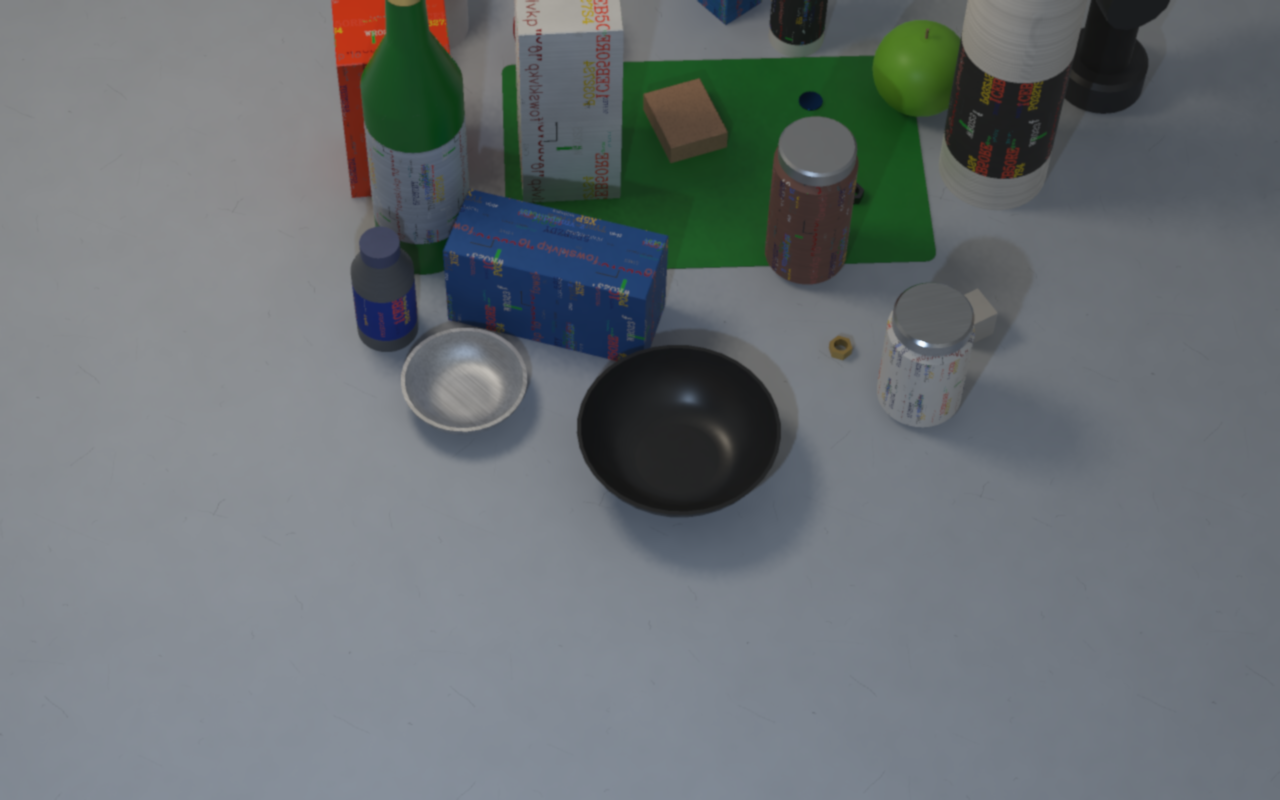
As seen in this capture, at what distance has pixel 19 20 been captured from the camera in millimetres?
2193

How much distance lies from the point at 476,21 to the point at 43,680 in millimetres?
696

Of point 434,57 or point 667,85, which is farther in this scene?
point 667,85

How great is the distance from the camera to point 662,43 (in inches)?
86.31

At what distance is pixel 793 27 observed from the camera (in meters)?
2.156

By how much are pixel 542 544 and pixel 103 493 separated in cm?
33.0

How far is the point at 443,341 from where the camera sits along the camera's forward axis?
1.990 meters

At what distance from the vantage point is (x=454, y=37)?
2.176m

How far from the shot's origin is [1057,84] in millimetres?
1987

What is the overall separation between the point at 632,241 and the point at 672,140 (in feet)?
0.572

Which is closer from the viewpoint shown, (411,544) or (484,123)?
(411,544)

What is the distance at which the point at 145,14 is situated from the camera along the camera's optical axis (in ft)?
7.216

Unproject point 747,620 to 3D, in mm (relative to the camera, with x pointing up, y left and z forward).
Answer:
(-160, -78, 1878)

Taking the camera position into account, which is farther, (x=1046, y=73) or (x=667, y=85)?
(x=667, y=85)

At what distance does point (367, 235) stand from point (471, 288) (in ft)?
0.314

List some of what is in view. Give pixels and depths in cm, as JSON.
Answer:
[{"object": "bottle", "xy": [384, 292], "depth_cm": 194.4}, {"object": "coin", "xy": [810, 101], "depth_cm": 215.5}]

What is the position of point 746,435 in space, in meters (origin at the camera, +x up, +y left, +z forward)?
(-0.027, -0.080, 1.950)

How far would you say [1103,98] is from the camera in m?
2.137
